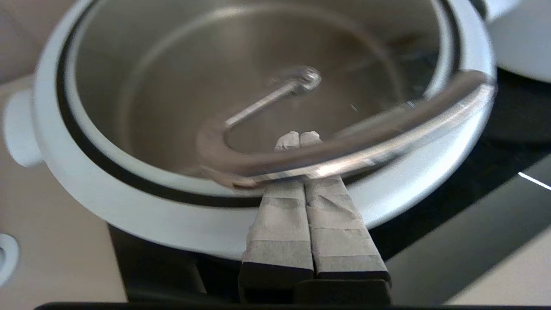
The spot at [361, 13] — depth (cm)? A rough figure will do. 31 centimeters
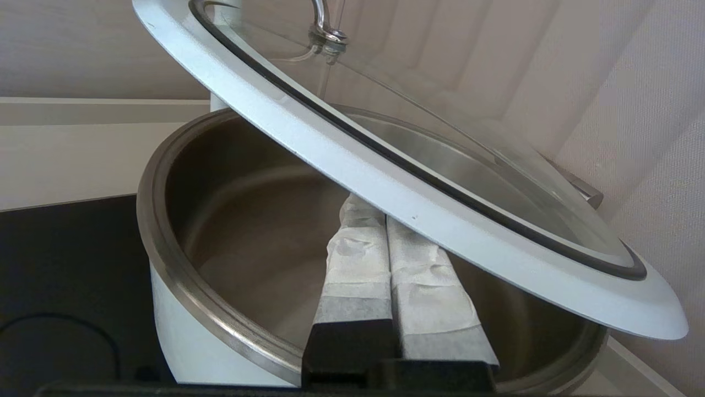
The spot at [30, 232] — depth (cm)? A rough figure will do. 29 centimeters
